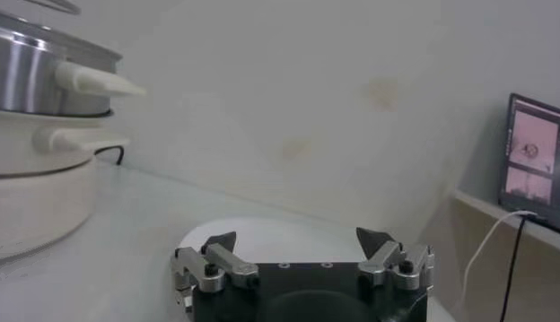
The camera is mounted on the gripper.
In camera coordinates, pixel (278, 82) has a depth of 64 centimeters.
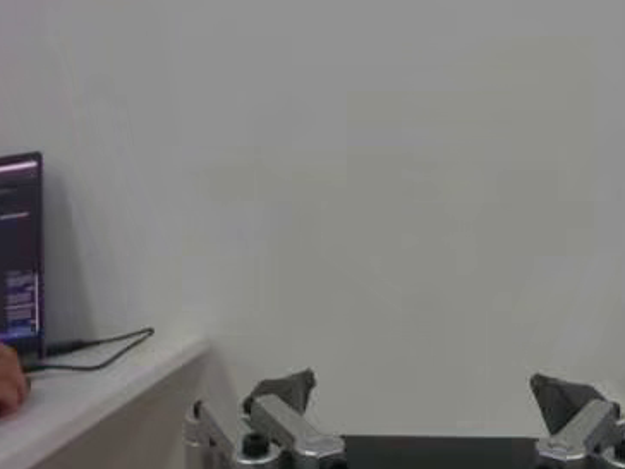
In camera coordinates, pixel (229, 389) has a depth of 73 centimeters.
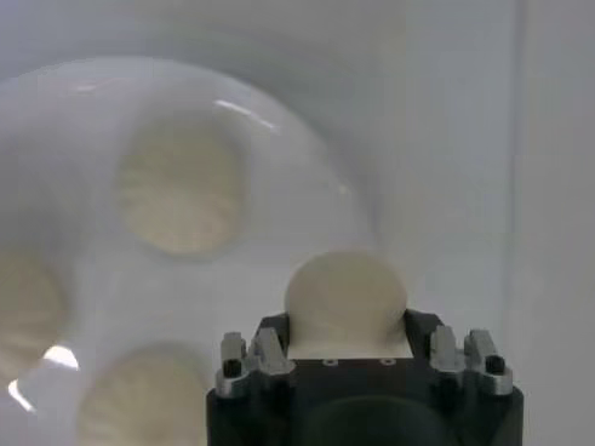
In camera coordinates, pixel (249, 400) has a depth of 14 centimeters.
